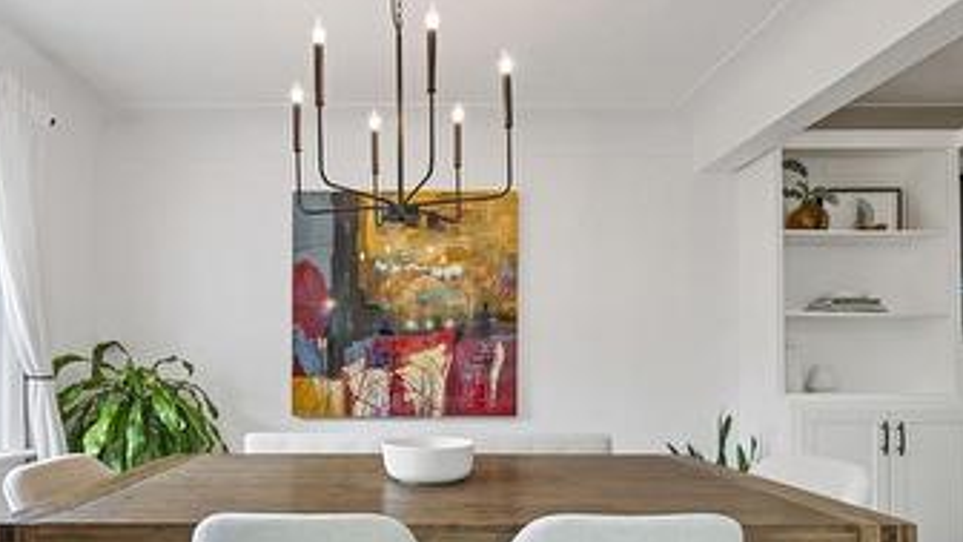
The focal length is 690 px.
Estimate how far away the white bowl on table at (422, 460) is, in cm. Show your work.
Endpoints: (382, 460), (474, 460)
Physical span ≈ 25.5 cm
Apparent span = 474 − 382 = 92 px
Depth = focal length × physical span / apparent span = 690 × 25.5 / 92 = 191.2 cm
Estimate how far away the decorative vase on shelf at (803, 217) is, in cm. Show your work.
Endpoints: (783, 216), (828, 216)
Physical span ≈ 22.9 cm
Apparent span = 828 − 783 = 45 px
Depth = focal length × physical span / apparent span = 690 × 22.9 / 45 = 351.1 cm
